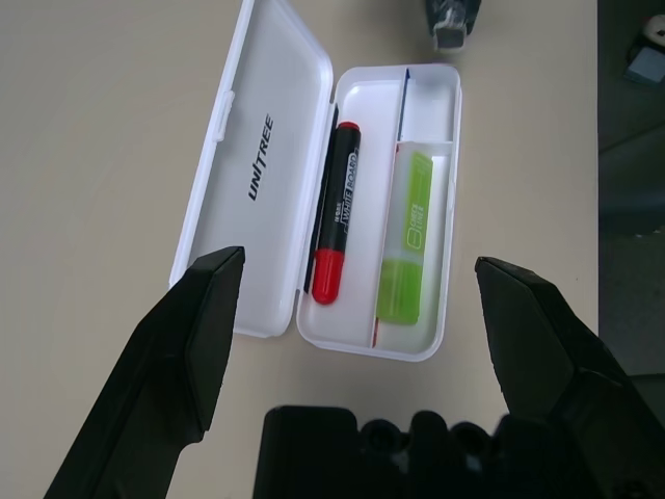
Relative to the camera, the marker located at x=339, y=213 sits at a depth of 26 centimeters.
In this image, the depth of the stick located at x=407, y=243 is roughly 24 centimeters.
